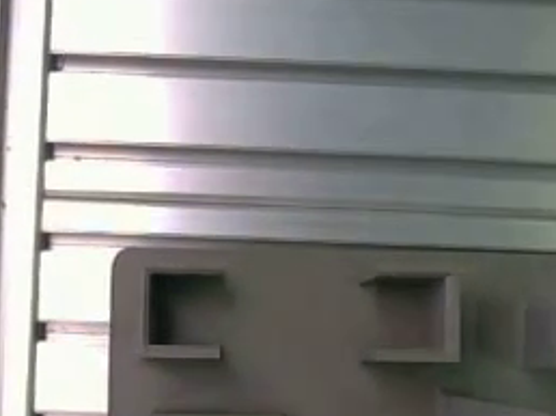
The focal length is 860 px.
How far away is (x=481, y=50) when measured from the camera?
40.2 cm

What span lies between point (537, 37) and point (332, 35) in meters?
0.092

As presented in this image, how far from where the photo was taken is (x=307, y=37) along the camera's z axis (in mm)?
397

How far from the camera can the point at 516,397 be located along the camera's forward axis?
1.225 feet

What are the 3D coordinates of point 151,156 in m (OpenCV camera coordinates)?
(-0.057, -0.023, 0.385)

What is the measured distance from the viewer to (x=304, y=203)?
386 millimetres

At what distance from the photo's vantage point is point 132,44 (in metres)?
0.391

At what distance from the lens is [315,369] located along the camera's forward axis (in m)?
0.368

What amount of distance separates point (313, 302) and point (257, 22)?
0.128 m

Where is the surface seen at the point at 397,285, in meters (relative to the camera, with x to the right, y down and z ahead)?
(0.051, 0.034, 0.371)

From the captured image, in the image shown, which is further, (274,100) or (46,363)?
(274,100)

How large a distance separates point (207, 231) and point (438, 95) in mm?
120

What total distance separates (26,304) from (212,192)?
96 mm

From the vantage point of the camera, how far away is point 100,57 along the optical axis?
0.391 m

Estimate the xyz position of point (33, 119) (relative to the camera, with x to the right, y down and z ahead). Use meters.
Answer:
(-0.109, -0.039, 0.381)

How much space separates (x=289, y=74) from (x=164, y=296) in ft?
0.376

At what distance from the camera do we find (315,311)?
1.220ft

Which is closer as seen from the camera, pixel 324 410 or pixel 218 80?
pixel 324 410

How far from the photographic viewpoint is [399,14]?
40.2cm

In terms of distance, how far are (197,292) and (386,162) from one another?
10.3cm
